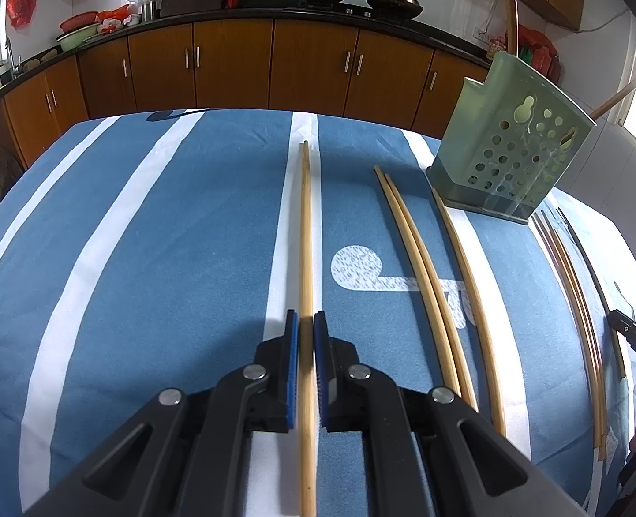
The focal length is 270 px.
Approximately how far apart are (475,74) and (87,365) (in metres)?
1.62

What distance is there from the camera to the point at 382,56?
0.96m

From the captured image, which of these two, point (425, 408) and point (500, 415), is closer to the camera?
point (425, 408)

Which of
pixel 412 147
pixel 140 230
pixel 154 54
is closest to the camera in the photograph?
pixel 140 230

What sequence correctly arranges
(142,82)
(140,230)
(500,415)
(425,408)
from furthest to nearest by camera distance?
1. (142,82)
2. (140,230)
3. (500,415)
4. (425,408)

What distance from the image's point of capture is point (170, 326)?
116 mm

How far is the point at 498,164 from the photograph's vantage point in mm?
178

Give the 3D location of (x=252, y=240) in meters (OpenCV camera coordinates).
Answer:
(-0.039, -0.011, 0.158)

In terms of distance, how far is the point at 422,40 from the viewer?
0.88 metres

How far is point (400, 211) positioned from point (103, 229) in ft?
0.70

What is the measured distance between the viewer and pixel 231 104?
1.14 metres

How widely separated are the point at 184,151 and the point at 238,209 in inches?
3.91

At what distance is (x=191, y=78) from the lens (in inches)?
39.14

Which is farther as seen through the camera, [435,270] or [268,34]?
[268,34]

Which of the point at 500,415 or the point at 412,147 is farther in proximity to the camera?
the point at 412,147

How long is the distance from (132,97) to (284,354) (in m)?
1.60

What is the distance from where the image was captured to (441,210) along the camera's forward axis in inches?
8.06

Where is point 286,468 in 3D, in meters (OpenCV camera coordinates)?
(-0.012, 0.087, 0.087)

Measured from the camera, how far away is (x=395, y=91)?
43.65 inches

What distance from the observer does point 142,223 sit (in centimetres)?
15.1

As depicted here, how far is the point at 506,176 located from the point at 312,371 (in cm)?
21.9

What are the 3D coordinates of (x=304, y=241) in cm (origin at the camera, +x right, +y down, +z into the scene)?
(-0.8, -1.0, 16.0)

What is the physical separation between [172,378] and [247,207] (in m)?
0.12
